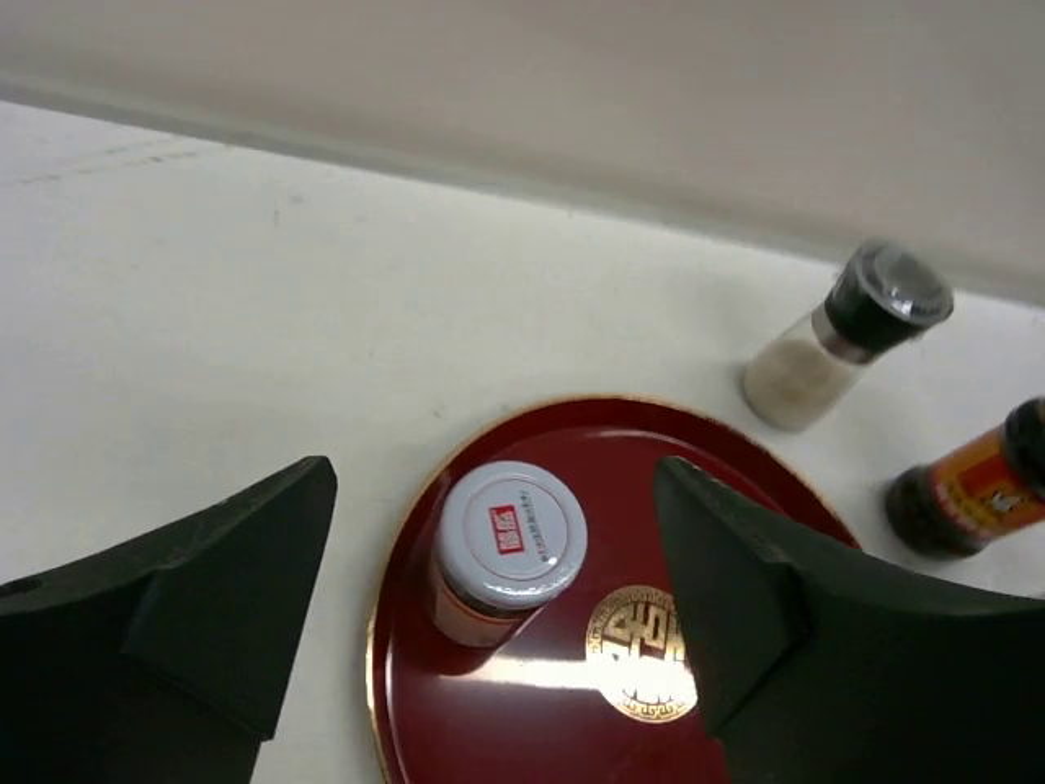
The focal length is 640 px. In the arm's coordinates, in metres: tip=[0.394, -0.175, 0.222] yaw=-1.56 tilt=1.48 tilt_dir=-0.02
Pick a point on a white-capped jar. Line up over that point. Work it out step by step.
White-capped jar: pixel (510, 547)
Where the gripper would land: (397, 660)
Offset right in the image ~ 0.033 m
Offset up in the image ~ 0.026 m
Image right, in the arm's axes = (cos(yaw), sin(yaw)) = (cos(-1.56), sin(-1.56)) = (0.011, -1.000)
Image up, in the arm's axes = (-sin(yaw), cos(yaw)) = (1.000, 0.011)
Move = offset right * image right + offset up * image up = 0.033 * (0.011, -1.000) + 0.026 * (1.000, 0.011) = (0.026, -0.033) m
New position = tip + move = (0.394, -0.175) + (0.026, -0.033) = (0.420, -0.208) m
Length of the move = sqrt(0.026**2 + (-0.033)**2) = 0.042 m
Lined up already (within 0.02 m)? 0.042 >= 0.02, so no
